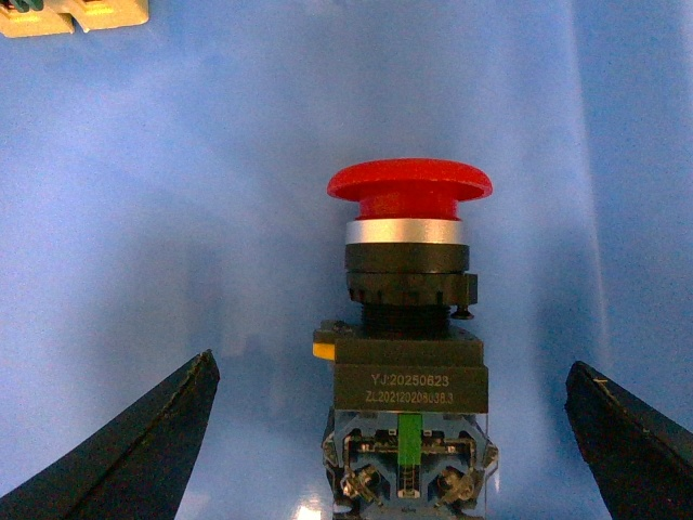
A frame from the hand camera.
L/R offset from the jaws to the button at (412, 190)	right 0.5 cm
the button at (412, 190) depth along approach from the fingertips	0.9 cm
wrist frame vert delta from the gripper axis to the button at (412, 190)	up 3.8 cm
